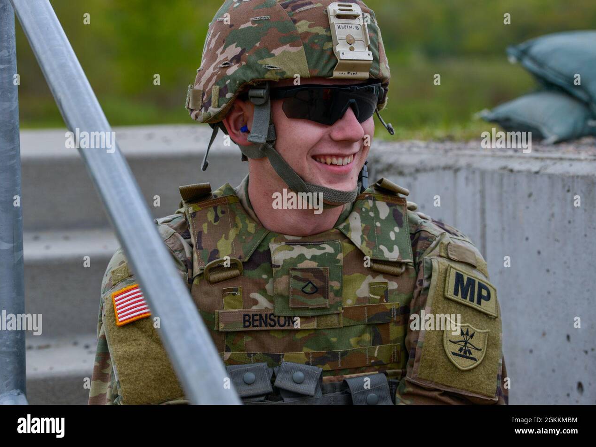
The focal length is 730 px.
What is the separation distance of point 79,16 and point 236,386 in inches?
413

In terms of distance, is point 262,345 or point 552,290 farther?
point 552,290

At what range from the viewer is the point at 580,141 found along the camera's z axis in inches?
151

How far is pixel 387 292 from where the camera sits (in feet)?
7.52

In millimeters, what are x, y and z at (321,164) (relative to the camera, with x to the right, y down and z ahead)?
(71, -178, 2197)

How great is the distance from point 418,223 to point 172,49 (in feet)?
32.3

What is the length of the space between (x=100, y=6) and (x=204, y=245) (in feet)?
35.5

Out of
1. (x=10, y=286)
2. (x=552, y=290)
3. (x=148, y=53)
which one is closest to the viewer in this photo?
(x=10, y=286)

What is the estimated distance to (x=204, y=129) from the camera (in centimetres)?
481

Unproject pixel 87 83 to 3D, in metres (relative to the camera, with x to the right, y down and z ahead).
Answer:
(-0.41, -0.27, 1.42)

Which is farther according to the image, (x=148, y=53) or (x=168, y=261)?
(x=148, y=53)

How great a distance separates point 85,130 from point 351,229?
45.8 inches

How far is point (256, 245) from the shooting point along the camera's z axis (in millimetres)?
2269

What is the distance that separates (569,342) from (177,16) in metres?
9.91

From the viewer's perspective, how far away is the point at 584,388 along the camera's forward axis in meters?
3.02

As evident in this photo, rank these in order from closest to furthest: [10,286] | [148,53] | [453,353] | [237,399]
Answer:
1. [237,399]
2. [10,286]
3. [453,353]
4. [148,53]

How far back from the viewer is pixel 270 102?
216cm

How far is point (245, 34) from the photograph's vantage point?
217 centimetres

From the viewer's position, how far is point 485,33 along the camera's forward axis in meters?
15.4

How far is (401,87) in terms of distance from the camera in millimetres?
12986

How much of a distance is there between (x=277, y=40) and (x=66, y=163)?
2.09m

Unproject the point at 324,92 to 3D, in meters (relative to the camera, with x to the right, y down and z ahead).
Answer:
(0.08, -0.38, 2.12)
